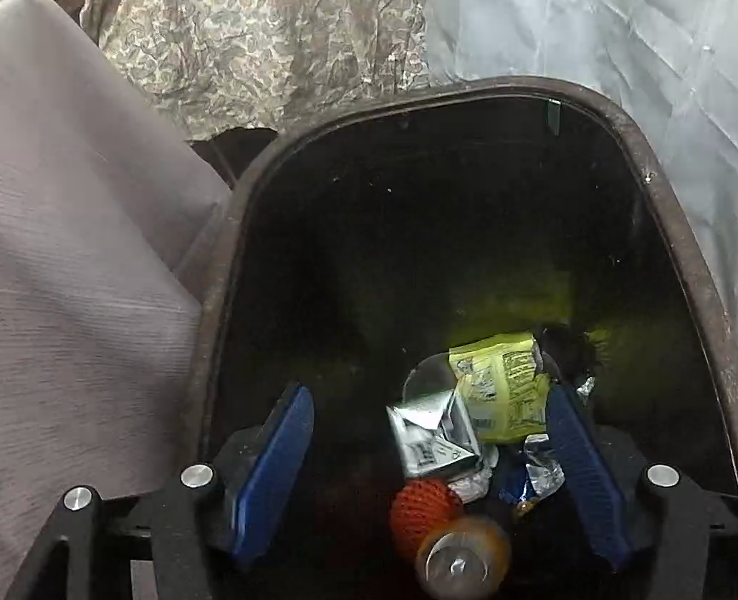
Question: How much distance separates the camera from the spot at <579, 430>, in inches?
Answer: 3

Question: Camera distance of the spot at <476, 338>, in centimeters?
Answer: 42

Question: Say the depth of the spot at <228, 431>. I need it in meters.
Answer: 0.18

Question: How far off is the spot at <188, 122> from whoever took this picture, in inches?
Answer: 27

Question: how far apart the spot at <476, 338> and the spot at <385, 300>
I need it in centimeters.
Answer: 11

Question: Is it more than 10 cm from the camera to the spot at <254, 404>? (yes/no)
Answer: yes

